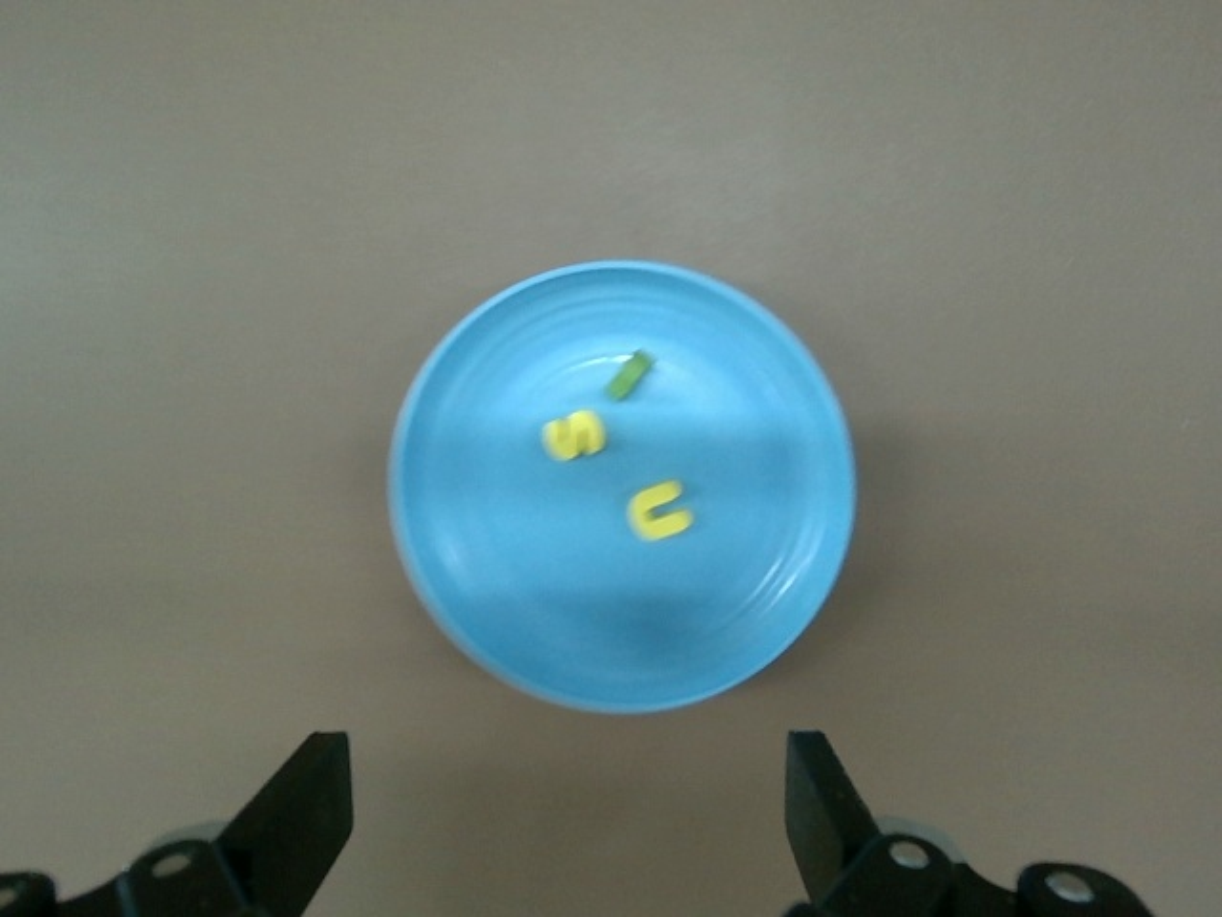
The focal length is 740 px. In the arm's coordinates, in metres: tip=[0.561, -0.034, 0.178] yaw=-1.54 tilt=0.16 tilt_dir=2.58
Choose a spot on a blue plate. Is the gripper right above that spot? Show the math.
Blue plate: at (527, 564)
Spot straight below the gripper: (629, 518)
Gap right in the image ≈ -0.047 m
Gap up in the image ≈ -0.022 m
Image right, in the arm's axes = (cos(yaw), sin(yaw)) = (cos(-1.54), sin(-1.54)) = (0.031, -1.000)
Image up, in the arm's axes = (-sin(yaw), cos(yaw)) = (1.000, 0.031)
Move = gap right × image right + gap up × image up = -0.047 × (0.031, -1.000) + (-0.022) × (1.000, 0.031) = (-0.023, 0.046) m
Goal = tip + move = (0.561, -0.034) + (-0.023, 0.046) = (0.538, 0.012) m
Distance to move = √((-0.023)² + 0.046²) = 0.051 m
Lined up (within 0.02 m)? 0.051 ≥ 0.02, so no
